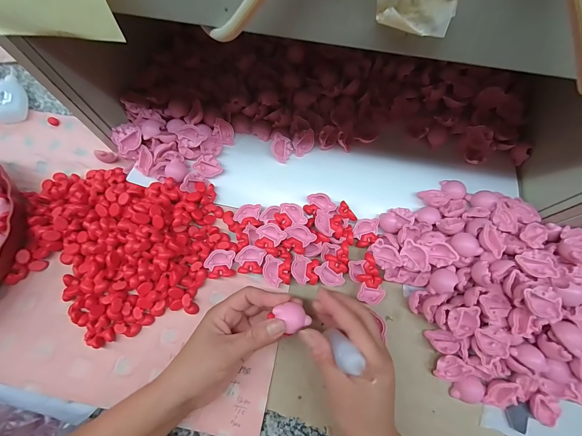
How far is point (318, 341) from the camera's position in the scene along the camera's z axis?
24.2cm

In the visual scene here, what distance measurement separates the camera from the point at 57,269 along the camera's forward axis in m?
0.331

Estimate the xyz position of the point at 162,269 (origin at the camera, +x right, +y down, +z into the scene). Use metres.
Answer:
(-0.147, 0.060, 0.309)

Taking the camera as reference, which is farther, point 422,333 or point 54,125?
point 54,125

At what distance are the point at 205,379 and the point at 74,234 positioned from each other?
0.803 ft

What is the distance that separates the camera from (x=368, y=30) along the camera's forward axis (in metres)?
0.162

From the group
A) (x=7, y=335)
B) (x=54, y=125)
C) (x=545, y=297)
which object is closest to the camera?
(x=545, y=297)

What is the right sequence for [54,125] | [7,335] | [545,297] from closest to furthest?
1. [545,297]
2. [7,335]
3. [54,125]

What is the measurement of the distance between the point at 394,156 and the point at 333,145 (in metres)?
0.086

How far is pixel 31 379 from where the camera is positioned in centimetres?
29.2

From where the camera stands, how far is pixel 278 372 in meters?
0.301

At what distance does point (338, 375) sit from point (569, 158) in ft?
1.148

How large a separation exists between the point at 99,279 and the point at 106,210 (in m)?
0.082

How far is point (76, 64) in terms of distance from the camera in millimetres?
298

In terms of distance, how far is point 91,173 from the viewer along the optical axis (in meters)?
0.367

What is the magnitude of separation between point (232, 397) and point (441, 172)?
0.377 meters

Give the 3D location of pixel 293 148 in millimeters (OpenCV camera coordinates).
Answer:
(4, -95, 373)

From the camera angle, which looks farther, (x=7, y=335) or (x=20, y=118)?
(x=20, y=118)

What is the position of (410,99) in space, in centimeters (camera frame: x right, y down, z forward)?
(17.9, -17.7, 40.3)

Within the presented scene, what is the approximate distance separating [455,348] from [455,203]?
17.1 centimetres

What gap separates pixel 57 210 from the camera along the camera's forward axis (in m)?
0.336
